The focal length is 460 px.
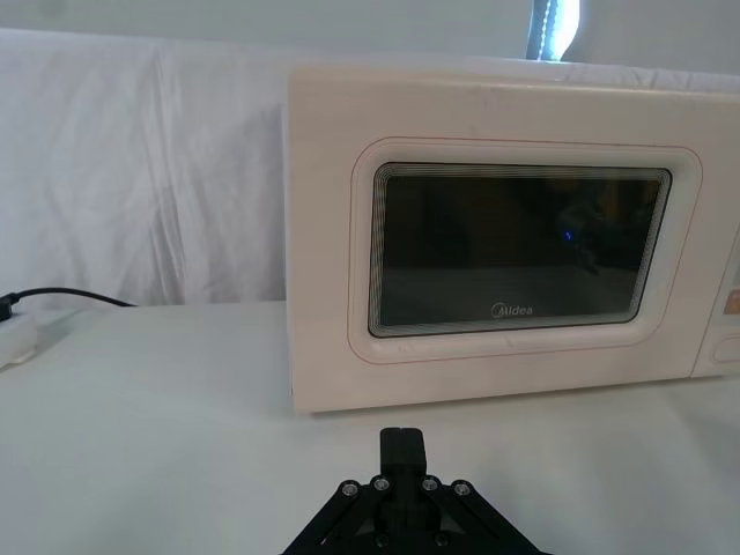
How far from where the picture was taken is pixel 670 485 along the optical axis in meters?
0.30

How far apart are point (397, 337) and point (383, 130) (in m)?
0.15

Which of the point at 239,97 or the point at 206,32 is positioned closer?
the point at 239,97

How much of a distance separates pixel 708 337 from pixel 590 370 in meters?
0.11

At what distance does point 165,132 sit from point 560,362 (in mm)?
505

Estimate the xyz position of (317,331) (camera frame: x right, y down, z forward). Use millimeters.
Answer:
(-39, 37, 316)

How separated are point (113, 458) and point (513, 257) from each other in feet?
1.03

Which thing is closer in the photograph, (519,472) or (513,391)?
(519,472)

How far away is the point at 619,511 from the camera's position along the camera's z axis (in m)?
0.28

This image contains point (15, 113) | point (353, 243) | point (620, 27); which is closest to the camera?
point (353, 243)

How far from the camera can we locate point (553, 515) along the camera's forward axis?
27.3cm

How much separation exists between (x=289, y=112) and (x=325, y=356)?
0.16m

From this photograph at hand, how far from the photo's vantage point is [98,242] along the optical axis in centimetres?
57.5

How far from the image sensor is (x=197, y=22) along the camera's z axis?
71.6cm

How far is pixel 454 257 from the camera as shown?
32.6 centimetres

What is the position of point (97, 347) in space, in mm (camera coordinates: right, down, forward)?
(-274, 70, 452)

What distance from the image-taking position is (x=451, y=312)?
342 millimetres

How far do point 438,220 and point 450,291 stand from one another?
0.06m

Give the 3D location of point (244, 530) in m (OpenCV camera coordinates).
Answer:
(-0.073, 0.144, 0.258)

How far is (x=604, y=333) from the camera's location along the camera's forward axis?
1.229 feet

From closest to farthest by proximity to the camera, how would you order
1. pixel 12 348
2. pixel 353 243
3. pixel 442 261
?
pixel 353 243, pixel 442 261, pixel 12 348

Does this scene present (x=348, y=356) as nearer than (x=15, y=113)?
Yes

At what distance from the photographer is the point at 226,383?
399 millimetres
